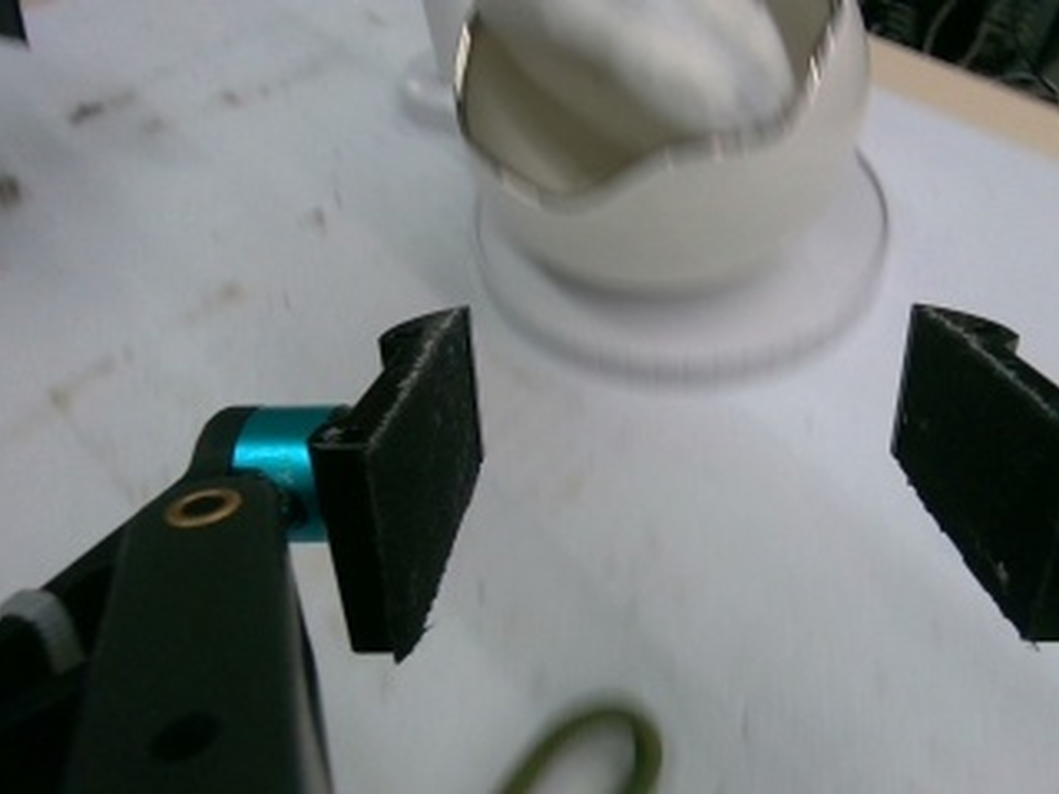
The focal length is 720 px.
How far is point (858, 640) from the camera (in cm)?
20.0
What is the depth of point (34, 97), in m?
0.38
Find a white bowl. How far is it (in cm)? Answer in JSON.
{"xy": [650, 213], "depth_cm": 20.2}
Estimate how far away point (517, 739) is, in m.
0.19
